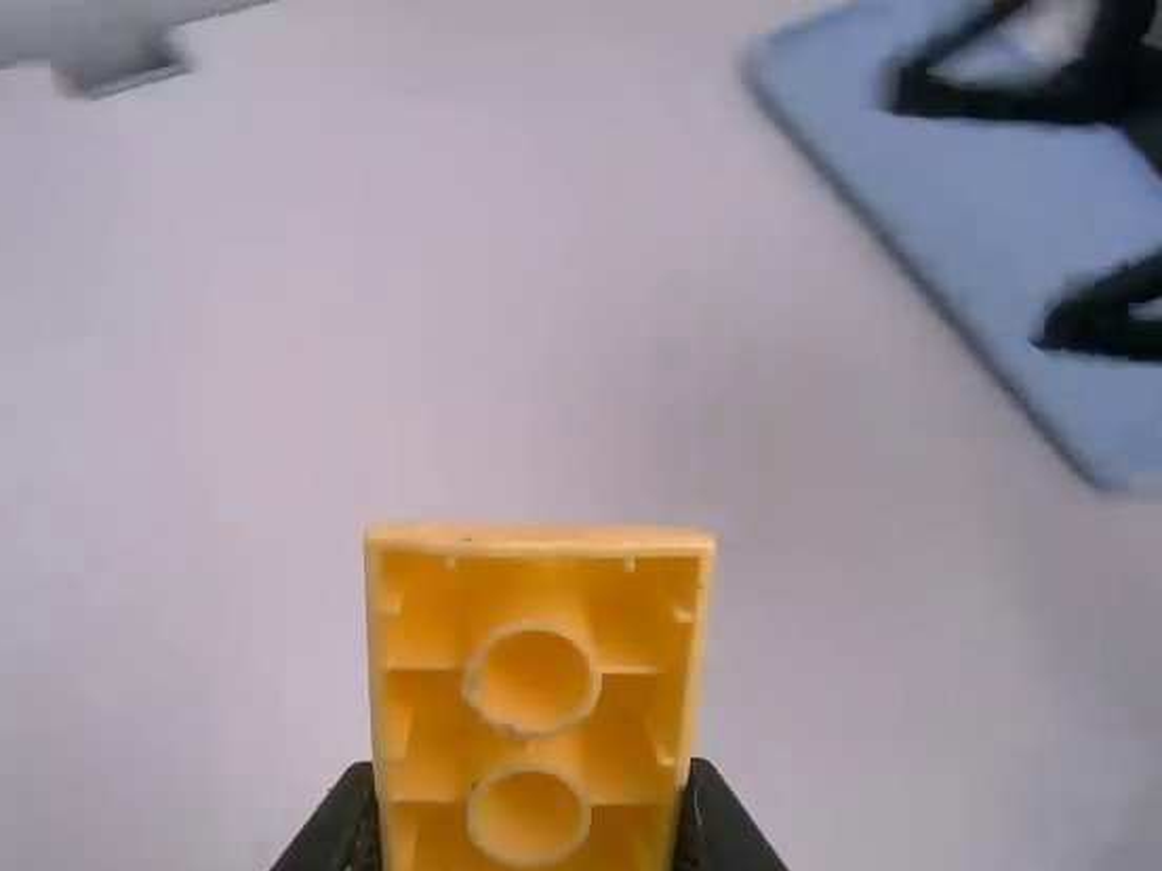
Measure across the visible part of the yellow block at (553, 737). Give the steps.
True span ≈ 3.2 cm
Edge pixels: (373, 735), (693, 739)
Span in pixels = √((693 − 373)² + (739 − 735)²) = 320 px
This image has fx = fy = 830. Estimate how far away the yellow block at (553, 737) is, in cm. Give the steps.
Depth = focal length × true span / span in pixels = 830 × 3.2 / 320 = 8.3 cm
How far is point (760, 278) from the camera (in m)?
0.488
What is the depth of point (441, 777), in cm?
8.1
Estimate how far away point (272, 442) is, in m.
0.367
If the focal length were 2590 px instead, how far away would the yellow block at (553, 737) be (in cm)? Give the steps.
Depth = focal length × true span / span in pixels = 2590 × 3.2 / 320 = 25.9 cm
